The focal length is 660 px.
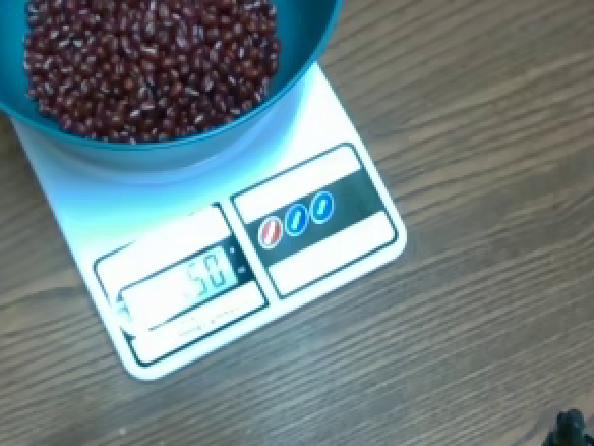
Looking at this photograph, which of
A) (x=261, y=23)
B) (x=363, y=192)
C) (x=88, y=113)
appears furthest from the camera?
(x=363, y=192)

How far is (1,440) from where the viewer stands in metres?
0.298

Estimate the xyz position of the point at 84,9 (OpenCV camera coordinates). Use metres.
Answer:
(-0.101, -0.101, 0.305)

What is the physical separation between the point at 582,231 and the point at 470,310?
0.076 m

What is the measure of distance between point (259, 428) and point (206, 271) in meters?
0.079

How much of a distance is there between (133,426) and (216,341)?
2.27 inches

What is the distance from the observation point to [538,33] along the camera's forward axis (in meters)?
0.390

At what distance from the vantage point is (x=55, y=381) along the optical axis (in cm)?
30.8

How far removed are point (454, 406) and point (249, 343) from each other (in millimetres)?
105

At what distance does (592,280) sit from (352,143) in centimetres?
14.4

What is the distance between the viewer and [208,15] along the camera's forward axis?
12.09 inches

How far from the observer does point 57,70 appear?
29.5 cm

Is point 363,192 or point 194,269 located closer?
point 194,269

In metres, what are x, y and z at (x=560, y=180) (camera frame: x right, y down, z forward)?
(0.140, -0.023, 0.369)

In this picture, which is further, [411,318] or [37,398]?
[411,318]

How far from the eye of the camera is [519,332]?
1.133 ft

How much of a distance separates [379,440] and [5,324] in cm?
19.1

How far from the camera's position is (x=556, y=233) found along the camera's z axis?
361mm

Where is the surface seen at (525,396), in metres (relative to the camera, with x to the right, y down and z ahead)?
(0.112, 0.086, 0.338)

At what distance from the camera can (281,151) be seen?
0.328 meters

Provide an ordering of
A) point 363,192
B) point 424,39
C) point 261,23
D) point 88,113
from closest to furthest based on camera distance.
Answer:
point 88,113 → point 261,23 → point 363,192 → point 424,39

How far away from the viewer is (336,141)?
33.5cm

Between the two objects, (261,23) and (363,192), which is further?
(363,192)
